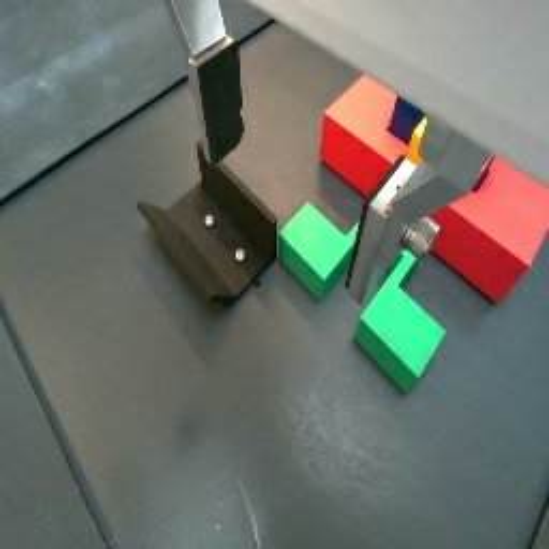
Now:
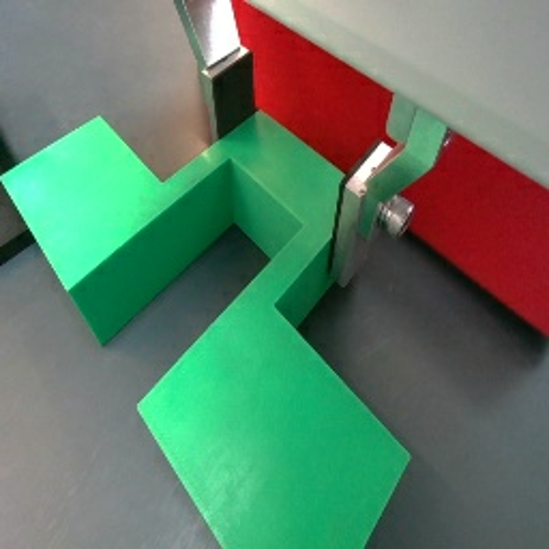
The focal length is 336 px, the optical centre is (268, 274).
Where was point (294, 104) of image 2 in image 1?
hidden
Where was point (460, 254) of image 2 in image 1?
[460, 263]
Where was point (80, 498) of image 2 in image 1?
[328, 357]
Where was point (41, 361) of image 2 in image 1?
[296, 312]
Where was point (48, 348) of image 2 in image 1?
[296, 307]
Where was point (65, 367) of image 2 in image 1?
[306, 314]
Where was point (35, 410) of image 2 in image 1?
[300, 330]
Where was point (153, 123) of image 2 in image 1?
[306, 195]
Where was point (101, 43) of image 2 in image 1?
[260, 141]
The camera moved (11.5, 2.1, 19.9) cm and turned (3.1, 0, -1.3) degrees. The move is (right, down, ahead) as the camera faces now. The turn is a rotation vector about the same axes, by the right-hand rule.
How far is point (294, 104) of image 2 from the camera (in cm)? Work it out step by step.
Match in image 1: hidden, so can't triangulate
Depth ≈ 17.1 cm
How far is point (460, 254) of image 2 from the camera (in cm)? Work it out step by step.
Match in image 1: (460, 263)
Lens distortion: small
Corrected for the turn = (460, 263) rotated by (-3.1, 0, 1.3) degrees = (460, 286)
Parallax in y = 286 − 254 = 32 px
Pixels from centre = 286 − 274 = 12 px
Depth = (focal length × move down − pixels from centre × move ahead) / parallax = (336 × 2.1 − 12 × 19.9) / 32 = (705.6 − 238.8) / 32 = 466.8 / 32 = 14.6 cm
